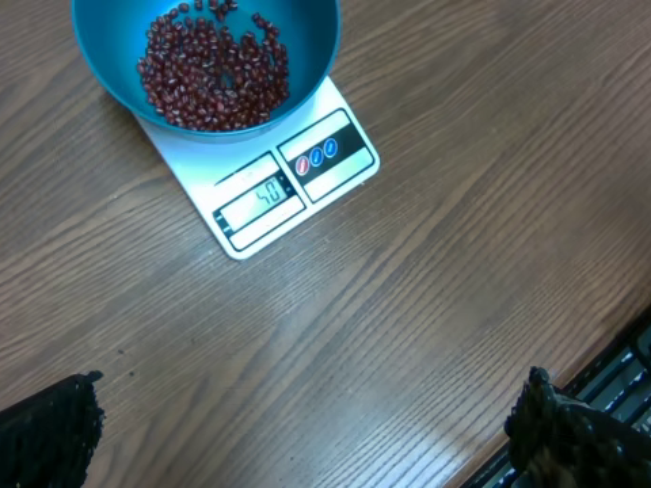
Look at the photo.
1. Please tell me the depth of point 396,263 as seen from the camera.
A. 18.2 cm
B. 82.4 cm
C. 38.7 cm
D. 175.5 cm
C
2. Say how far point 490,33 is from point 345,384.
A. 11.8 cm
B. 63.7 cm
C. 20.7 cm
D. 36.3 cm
D
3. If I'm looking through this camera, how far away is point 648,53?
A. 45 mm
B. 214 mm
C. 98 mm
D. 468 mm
D
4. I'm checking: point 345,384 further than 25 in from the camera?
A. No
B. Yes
A
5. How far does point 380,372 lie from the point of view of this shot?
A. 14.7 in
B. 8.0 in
A
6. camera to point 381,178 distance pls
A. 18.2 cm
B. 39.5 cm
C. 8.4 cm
B
